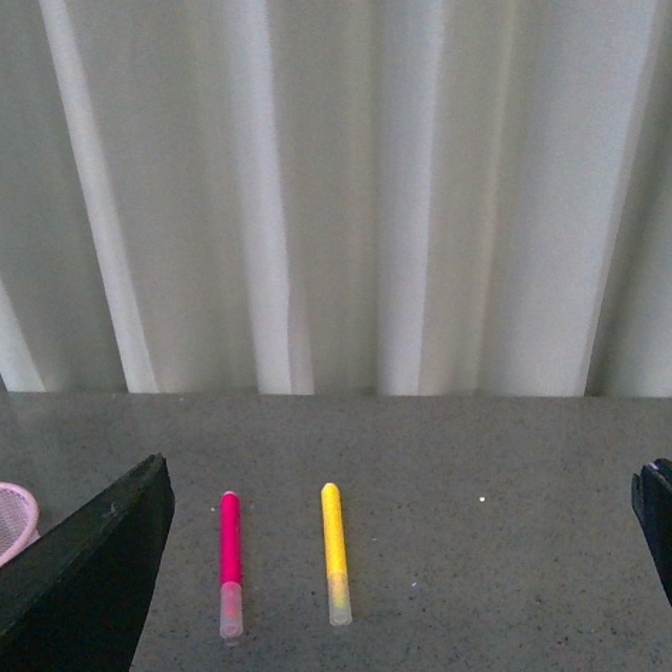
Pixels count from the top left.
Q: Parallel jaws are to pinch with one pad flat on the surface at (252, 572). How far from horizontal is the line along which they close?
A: 90°.
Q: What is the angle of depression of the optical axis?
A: 27°.
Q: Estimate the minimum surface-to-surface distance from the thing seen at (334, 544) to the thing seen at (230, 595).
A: 6.1 cm.
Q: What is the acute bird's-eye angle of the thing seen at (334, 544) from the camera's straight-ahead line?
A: 3°.
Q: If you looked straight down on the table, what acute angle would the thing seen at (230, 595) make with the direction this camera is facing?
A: 9°.
